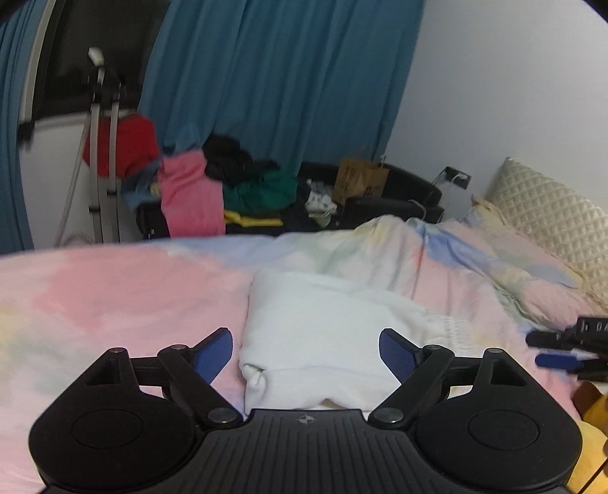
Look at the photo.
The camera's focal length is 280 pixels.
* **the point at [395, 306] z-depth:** 50 centimetres.
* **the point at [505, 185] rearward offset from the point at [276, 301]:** 69 centimetres.
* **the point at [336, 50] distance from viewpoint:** 145 centimetres.
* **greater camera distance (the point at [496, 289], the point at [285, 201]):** The point at [285, 201].
